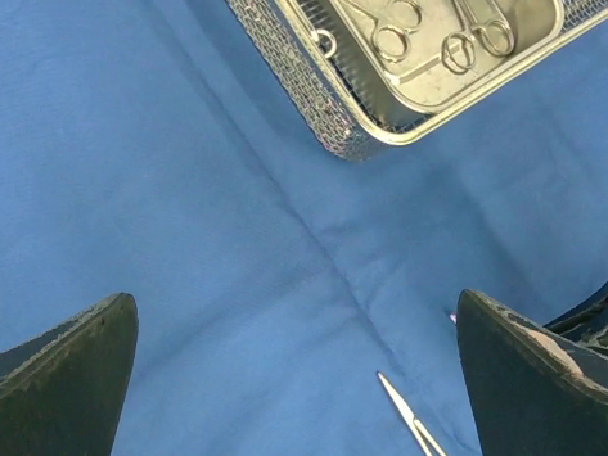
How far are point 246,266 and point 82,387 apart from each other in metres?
0.22

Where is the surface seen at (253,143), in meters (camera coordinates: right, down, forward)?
(-0.031, -0.053, 0.347)

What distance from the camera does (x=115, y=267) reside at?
310mm

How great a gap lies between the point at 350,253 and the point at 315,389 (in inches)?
3.40

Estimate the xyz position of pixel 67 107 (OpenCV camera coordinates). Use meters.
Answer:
(-0.135, -0.069, 0.318)

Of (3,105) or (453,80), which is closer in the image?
(3,105)

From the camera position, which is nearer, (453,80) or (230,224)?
(230,224)

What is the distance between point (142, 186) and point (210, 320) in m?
0.09

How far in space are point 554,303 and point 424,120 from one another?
0.17 metres

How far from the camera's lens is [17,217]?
30.0 centimetres

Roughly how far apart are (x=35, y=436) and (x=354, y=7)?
34.9cm

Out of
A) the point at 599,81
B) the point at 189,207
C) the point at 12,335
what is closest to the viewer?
the point at 12,335

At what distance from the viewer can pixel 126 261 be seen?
0.31 meters

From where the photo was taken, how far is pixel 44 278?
29.8cm

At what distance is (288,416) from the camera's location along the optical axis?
1.059 ft

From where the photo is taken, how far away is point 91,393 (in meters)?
0.12

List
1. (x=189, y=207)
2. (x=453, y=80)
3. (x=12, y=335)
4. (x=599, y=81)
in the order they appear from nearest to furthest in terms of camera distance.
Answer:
(x=12, y=335) < (x=189, y=207) < (x=453, y=80) < (x=599, y=81)

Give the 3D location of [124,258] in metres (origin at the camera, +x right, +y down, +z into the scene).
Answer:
(-0.101, 0.017, 0.312)

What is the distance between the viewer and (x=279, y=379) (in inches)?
12.80

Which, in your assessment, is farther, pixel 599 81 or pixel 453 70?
pixel 599 81

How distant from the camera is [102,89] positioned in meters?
0.33

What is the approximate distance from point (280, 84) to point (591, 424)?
0.30 m

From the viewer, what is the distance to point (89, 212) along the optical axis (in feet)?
1.02
